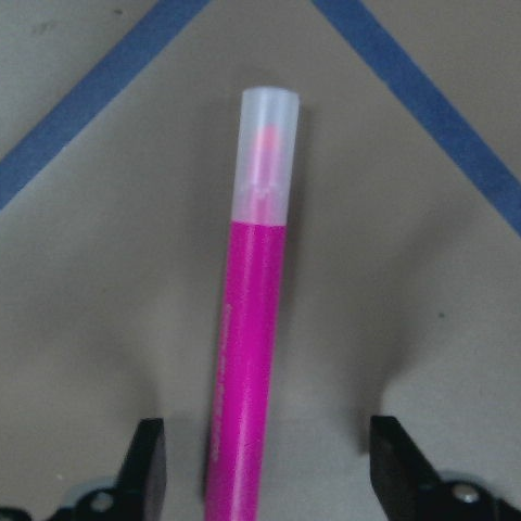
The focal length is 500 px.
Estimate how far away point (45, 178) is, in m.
0.15
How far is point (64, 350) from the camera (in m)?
0.15
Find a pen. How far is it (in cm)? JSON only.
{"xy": [268, 107], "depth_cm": 13.5}
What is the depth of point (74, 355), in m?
0.15
